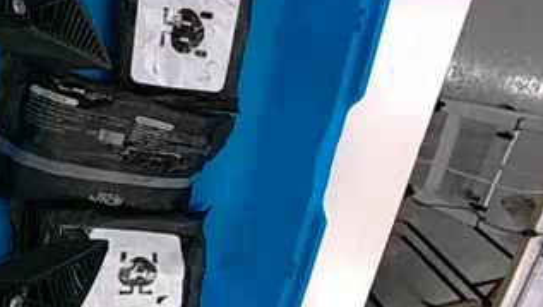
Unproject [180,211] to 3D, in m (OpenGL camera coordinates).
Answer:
(-0.067, -0.043, -0.266)

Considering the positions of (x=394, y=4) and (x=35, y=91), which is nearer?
(x=35, y=91)

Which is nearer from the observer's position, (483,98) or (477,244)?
(483,98)

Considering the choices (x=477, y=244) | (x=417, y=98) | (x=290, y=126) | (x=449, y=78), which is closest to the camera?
(x=290, y=126)

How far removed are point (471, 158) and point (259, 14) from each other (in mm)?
1940

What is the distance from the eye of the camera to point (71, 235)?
0.21 m

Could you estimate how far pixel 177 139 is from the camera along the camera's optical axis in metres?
0.23

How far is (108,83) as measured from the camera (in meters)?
0.20

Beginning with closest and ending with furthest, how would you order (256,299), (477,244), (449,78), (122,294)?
(122,294)
(256,299)
(449,78)
(477,244)

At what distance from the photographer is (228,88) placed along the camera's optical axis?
235mm

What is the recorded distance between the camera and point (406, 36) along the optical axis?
0.35m

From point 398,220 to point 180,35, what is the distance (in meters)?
1.77

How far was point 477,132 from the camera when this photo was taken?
187.1cm

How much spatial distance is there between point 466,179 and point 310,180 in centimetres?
193.4

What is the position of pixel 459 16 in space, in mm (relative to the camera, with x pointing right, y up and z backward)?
(184, 135, -382)

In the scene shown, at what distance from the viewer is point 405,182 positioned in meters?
0.43

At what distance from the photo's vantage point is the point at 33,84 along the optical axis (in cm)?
17.8

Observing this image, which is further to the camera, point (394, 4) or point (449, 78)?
point (449, 78)

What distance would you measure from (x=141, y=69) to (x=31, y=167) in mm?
81

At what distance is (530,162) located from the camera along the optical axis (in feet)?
7.31

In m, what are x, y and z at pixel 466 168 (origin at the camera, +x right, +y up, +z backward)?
(0.964, -0.077, -1.936)

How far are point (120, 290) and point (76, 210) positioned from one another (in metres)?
0.06

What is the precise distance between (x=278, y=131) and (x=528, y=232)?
0.76 metres
